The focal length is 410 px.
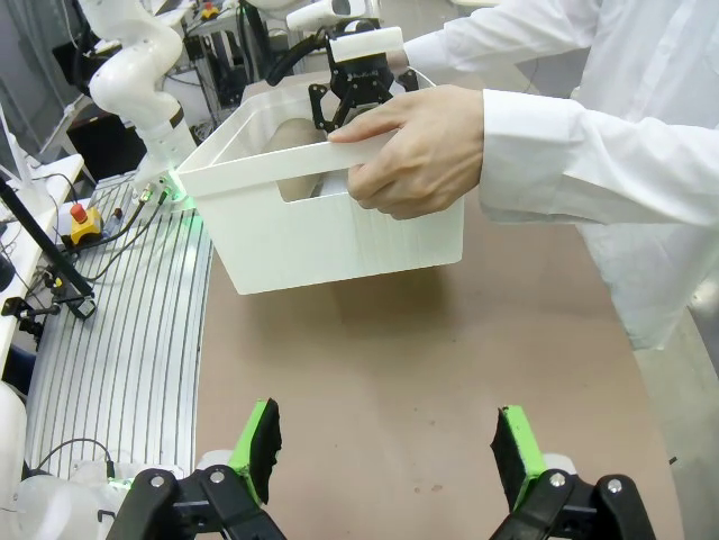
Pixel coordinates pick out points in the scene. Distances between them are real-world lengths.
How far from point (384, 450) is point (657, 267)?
0.443 metres

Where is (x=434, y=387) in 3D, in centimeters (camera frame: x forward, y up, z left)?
(47.8, -12.7, -9.2)

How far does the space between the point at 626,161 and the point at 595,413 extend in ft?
1.052

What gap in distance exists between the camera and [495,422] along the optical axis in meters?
0.444

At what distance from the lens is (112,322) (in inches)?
28.93

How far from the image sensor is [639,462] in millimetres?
384

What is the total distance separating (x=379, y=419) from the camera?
0.462 m

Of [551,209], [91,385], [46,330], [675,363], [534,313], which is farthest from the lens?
[675,363]

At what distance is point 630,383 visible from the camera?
44.6 centimetres

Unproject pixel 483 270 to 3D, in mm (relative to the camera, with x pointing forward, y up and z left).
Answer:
(571, 21, -183)

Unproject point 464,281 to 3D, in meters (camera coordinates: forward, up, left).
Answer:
(0.562, 0.004, -0.151)

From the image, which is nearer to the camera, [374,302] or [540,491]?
[540,491]

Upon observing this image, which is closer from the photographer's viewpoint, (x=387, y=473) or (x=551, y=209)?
(x=551, y=209)

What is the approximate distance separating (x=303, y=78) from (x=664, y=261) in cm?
92.5

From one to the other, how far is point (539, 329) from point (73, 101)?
16.455ft

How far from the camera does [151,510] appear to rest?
0.071 m

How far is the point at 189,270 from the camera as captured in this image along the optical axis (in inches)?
31.29

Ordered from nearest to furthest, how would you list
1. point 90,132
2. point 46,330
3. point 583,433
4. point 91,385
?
1. point 583,433
2. point 91,385
3. point 46,330
4. point 90,132

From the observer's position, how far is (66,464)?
1.871 feet

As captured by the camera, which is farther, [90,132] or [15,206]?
[90,132]

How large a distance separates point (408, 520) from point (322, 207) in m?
0.347

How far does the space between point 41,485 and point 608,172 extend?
65.6 cm

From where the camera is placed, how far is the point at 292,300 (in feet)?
1.865
